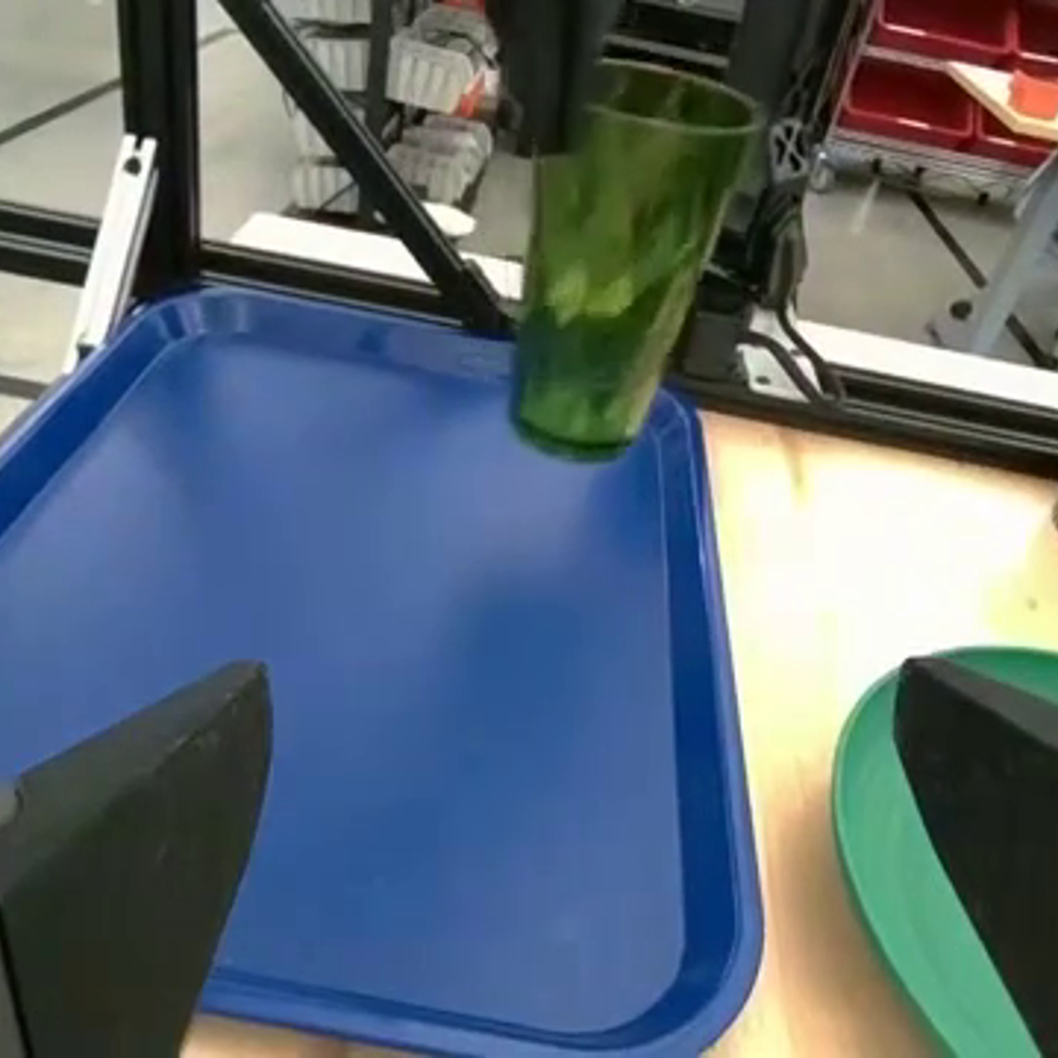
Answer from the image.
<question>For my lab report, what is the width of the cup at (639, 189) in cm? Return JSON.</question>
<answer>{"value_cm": 7.0}</answer>
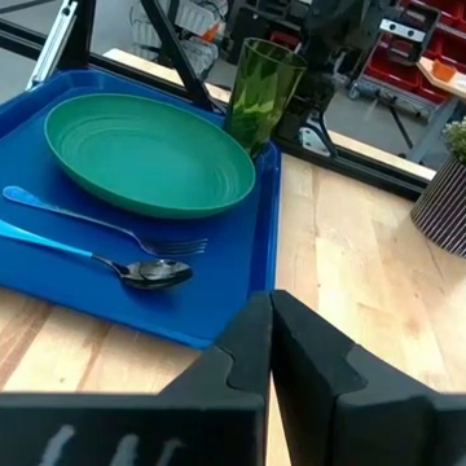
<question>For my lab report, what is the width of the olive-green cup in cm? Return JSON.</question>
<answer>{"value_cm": 6.9}</answer>
